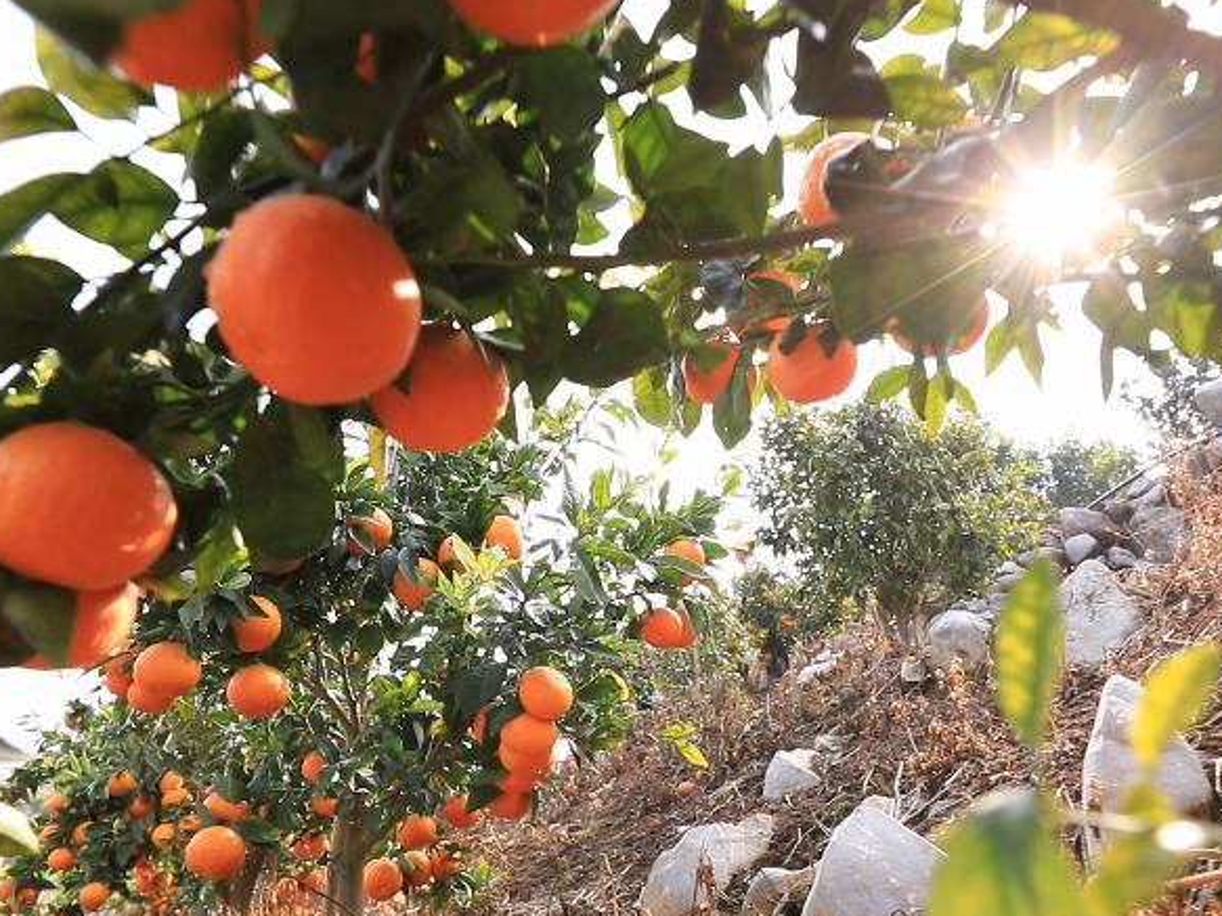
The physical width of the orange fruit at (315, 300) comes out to 0.07 m.
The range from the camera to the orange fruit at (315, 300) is 0.38 m.
